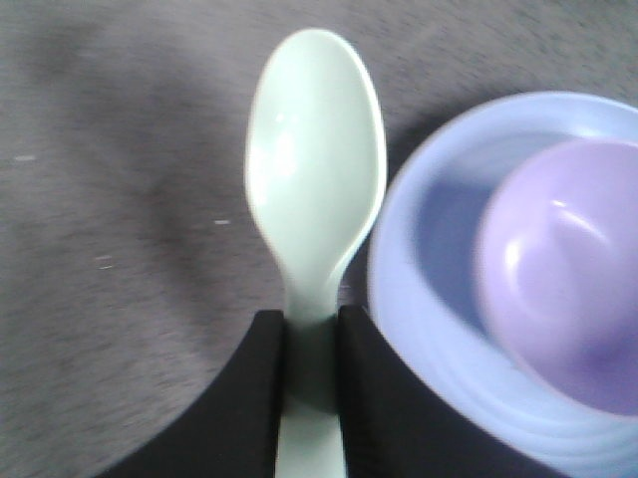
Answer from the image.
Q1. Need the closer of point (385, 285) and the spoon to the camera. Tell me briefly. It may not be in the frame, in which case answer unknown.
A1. the spoon

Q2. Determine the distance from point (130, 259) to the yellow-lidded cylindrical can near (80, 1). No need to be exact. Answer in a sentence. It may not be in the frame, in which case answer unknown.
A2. unknown

